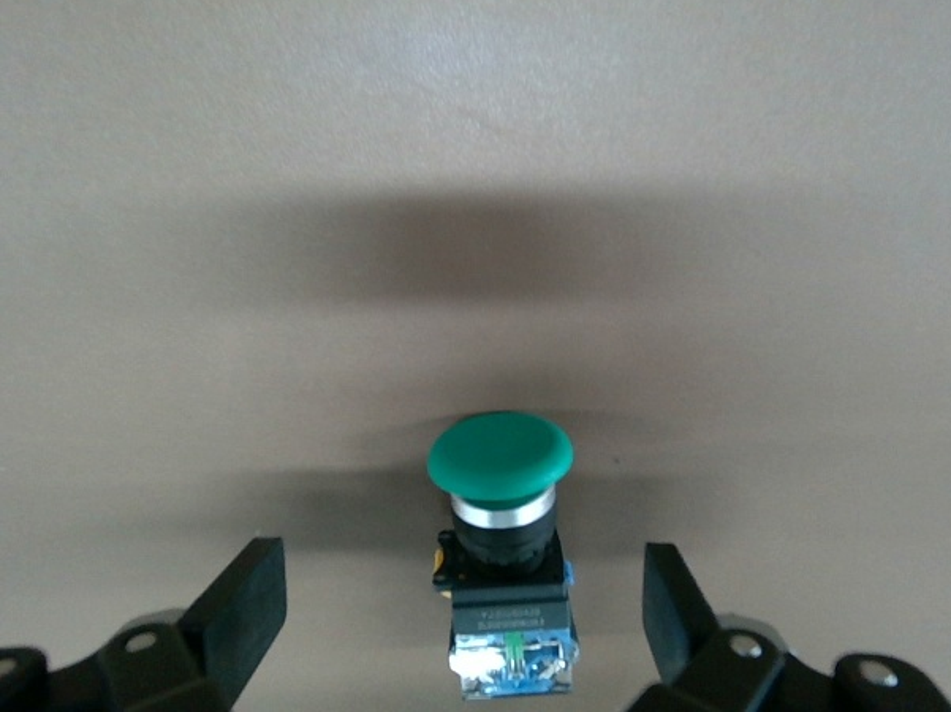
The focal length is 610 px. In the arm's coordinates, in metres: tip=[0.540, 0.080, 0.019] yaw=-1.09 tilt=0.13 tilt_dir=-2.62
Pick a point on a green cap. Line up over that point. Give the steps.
Green cap: at (500, 458)
Spot straight below the gripper: (469, 557)
Gap right in the image: about 0.009 m
Gap up in the image: about 0.027 m
Image right, in the arm's axes = (cos(yaw), sin(yaw)) = (cos(-1.09), sin(-1.09)) = (0.462, -0.887)
Image up, in the arm's axes = (-sin(yaw), cos(yaw)) = (0.887, 0.462)
Move = gap right * image right + gap up * image up = 0.009 * (0.462, -0.887) + 0.027 * (0.887, 0.462) = (0.028, 0.004) m
Goal = tip + move = (0.540, 0.080) + (0.028, 0.004) = (0.568, 0.084) m
Distance to move = sqrt(0.028^2 + 0.004^2) = 0.028 m
Already lined up (within 0.02 m)? 0.028 >= 0.02, so no
